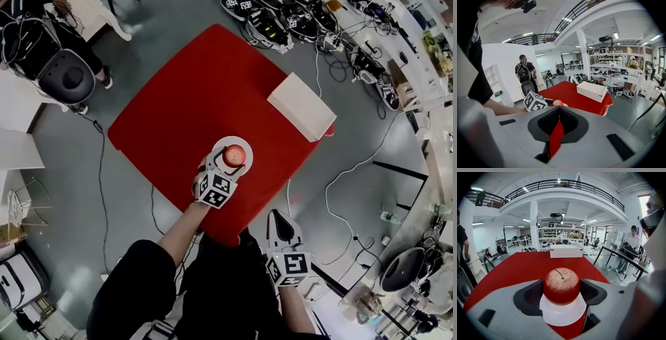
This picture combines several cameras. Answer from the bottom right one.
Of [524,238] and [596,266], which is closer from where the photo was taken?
[596,266]

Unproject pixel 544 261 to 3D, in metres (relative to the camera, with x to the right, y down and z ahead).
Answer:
(-0.109, 0.043, 0.309)

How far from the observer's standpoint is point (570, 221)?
227.0cm

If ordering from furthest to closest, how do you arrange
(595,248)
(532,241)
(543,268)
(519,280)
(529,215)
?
(595,248)
(529,215)
(532,241)
(543,268)
(519,280)

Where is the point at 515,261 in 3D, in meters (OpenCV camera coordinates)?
(-0.335, 0.049, 0.281)

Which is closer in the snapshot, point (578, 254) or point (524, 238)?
point (578, 254)

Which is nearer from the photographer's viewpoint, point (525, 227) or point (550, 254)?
point (550, 254)

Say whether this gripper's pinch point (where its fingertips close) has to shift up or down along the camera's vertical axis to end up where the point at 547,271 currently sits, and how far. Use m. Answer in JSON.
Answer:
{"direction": "down", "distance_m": 0.026}

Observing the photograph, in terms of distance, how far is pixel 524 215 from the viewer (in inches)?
105.92

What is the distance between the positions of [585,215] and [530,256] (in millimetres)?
4857

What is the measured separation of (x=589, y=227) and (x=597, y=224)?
110.1cm

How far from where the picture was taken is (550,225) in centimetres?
187.8

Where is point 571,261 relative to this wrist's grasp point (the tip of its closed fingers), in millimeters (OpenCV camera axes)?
(55, -10, 205)

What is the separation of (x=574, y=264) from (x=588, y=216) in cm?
487.1

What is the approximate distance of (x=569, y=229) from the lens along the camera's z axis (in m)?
1.76

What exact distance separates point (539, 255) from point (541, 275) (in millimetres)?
231

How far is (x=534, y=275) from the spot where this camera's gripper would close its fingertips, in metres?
0.17

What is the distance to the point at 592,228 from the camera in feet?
16.38

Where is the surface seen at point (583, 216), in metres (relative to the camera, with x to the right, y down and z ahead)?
(1.936, -3.382, 3.464)

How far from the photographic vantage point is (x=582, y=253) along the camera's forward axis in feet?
1.19

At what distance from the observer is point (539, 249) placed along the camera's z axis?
210.8 cm

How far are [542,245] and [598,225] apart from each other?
20.998 feet

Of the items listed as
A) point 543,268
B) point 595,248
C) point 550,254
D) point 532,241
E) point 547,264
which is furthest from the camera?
point 595,248

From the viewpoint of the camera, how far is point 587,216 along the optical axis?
131.87 inches

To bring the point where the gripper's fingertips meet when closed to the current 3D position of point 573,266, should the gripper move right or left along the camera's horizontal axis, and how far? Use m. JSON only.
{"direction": "right", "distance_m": 0.064}

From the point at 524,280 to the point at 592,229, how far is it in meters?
7.01

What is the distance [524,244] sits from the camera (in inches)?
198.28
